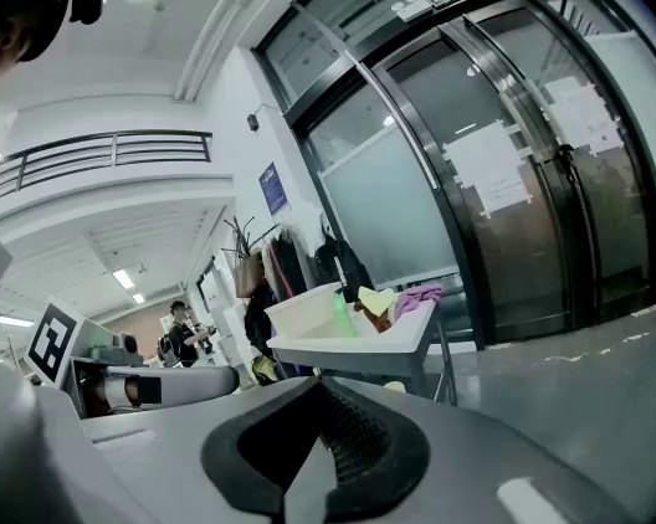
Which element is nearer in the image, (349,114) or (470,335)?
(470,335)

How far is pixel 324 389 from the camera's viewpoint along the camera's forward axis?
0.309 ft

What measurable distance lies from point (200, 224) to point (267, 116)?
2251mm

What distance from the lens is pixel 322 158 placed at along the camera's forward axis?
1833 mm

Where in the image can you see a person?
(182,327)

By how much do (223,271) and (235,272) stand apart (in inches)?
35.59

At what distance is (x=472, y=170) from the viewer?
3.475 ft

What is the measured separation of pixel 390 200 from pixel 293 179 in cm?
84.7

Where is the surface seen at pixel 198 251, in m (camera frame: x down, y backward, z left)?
(-0.279, -3.544, 2.761)

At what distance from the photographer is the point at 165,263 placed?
11.286 feet

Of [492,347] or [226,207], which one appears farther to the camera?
[226,207]

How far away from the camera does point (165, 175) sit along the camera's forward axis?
5.275 ft

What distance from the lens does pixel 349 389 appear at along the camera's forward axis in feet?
0.293

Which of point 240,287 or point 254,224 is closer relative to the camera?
point 240,287

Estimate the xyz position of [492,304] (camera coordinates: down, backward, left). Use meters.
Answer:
(0.281, -1.104, -1.206)

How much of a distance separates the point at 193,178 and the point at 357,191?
192.8cm

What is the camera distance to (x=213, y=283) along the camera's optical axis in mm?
2306

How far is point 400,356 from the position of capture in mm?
420
